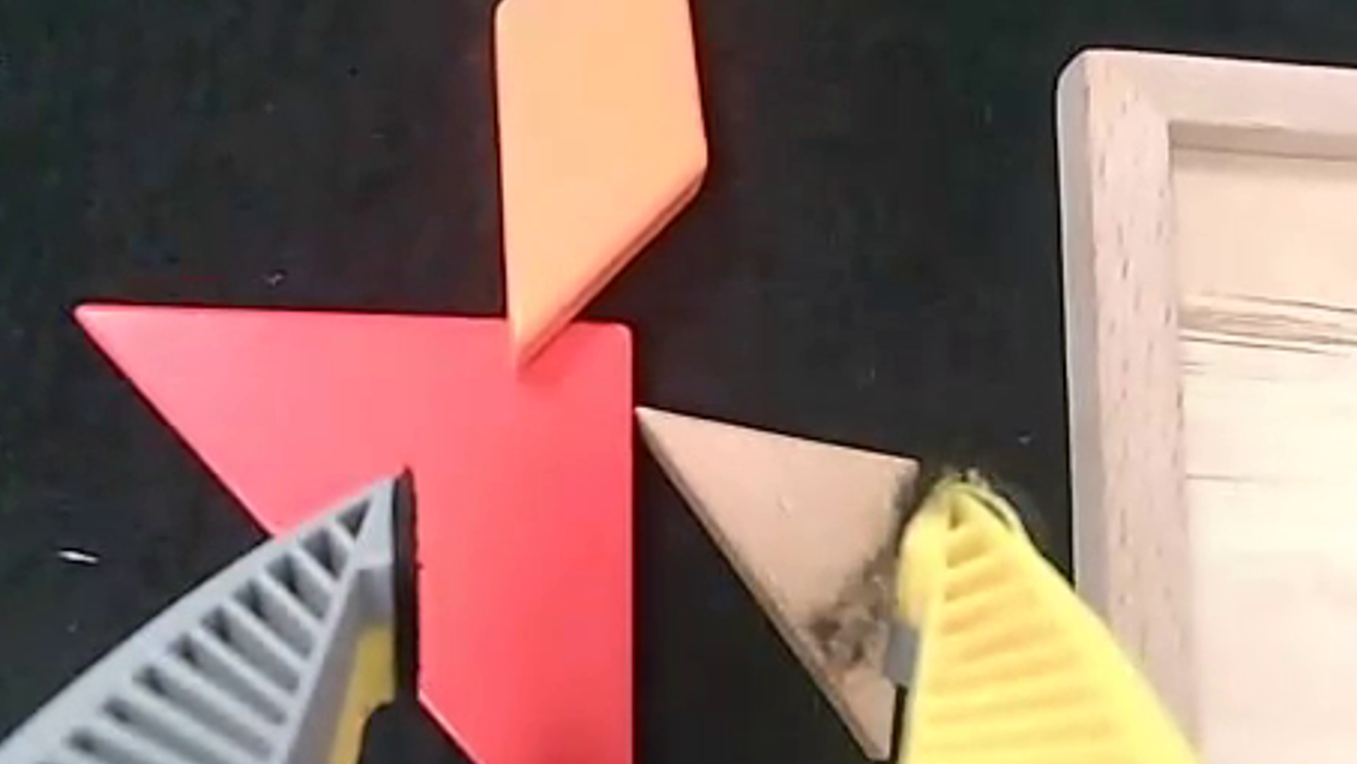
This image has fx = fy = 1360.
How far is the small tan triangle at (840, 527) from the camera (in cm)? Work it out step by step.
Actual span ~ 2.5 cm
Opposite edges: (751, 591), (915, 475)
Apparent span = sqrt((915 - 751)**2 + (591 - 475)**2) = 201 px
Depth = focal length * actual span / apparent span = 1360 * 2.5 / 201 = 16.9 cm
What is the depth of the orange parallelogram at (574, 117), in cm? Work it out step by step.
Actual span ~ 2.6 cm
Opposite edges: (499, 122), (702, 110)
Apparent span = sqrt((702 - 499)**2 + (122 - 110)**2) = 203 px
Depth = focal length * actual span / apparent span = 1360 * 2.6 / 203 = 17.4 cm
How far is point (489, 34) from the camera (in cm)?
18.7
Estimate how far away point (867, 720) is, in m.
0.16
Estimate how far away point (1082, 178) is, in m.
0.18
